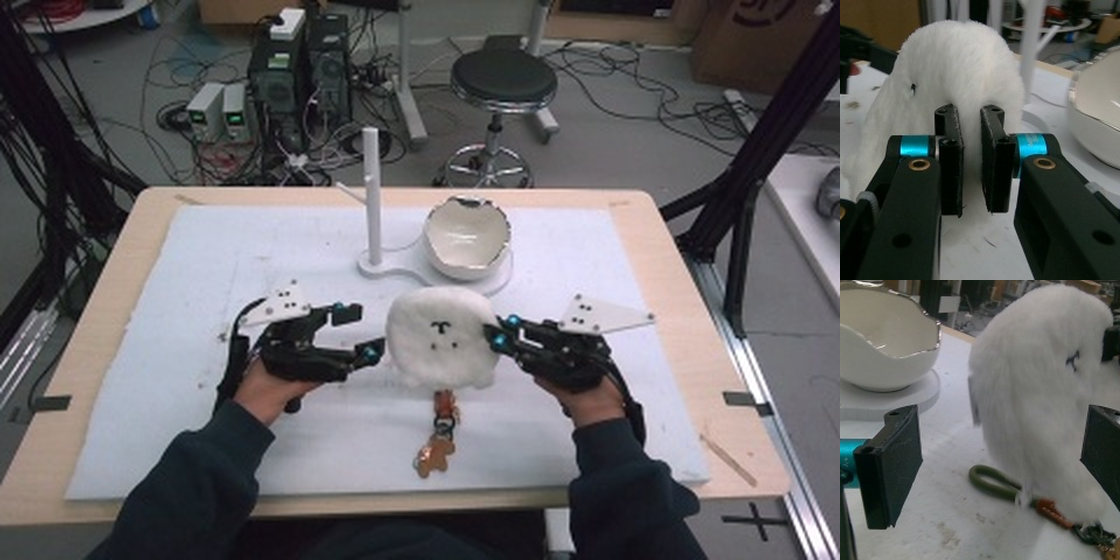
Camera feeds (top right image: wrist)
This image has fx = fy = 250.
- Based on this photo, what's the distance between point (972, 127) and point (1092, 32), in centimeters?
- It comes to 315.1 cm.
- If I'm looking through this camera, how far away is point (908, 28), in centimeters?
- Depth: 191.4 cm.
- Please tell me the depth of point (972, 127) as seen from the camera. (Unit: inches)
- Its depth is about 4.2 in.
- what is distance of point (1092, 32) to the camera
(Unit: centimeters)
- It's roughly 281.0 cm from the lens.
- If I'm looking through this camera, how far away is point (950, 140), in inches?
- The depth is 3.4 in.
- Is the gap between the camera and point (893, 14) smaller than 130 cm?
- No
